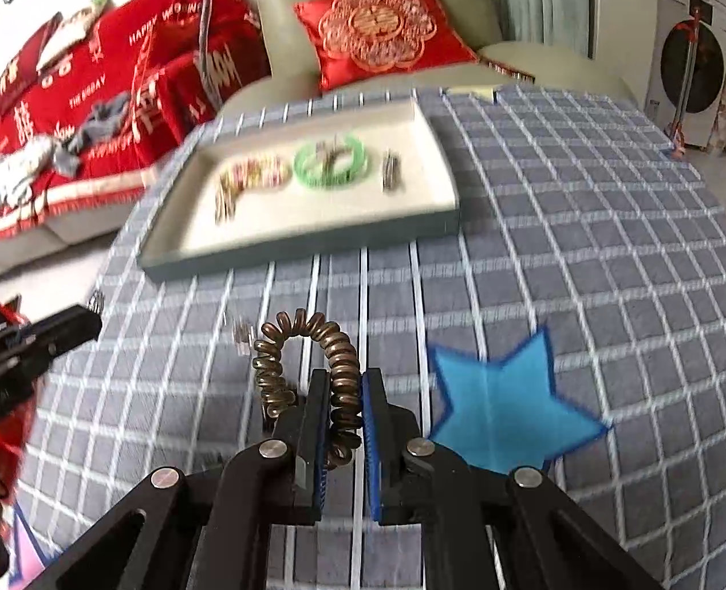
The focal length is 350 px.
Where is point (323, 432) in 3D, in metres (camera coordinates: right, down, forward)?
(-0.010, 0.034, 0.082)

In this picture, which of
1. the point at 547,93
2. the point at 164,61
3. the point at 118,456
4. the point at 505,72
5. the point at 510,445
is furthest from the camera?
the point at 164,61

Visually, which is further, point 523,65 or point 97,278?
point 523,65

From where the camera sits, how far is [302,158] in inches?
14.43

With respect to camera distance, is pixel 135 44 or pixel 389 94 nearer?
pixel 389 94

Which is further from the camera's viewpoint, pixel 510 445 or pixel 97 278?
pixel 97 278

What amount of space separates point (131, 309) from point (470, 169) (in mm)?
366

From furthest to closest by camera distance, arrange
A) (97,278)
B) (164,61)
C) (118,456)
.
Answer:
1. (164,61)
2. (97,278)
3. (118,456)

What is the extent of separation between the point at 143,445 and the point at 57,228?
1.504 metres

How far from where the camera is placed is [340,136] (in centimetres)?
39.3

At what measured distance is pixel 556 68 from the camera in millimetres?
610

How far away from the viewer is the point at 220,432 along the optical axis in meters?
0.212

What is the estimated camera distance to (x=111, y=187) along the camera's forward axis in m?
0.922

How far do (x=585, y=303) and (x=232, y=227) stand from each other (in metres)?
0.320

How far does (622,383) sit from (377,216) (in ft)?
0.694

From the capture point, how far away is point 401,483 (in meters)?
0.068

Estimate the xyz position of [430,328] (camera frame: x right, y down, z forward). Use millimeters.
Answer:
(46, 22, 233)

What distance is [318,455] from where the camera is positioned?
0.242 ft

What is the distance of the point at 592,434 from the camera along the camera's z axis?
0.170 meters

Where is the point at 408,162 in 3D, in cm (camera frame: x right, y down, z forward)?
(4.8, -13.5, 34.2)

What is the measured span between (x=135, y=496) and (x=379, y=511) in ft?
0.165

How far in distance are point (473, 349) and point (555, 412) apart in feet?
0.226

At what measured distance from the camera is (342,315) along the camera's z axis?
25.1 cm
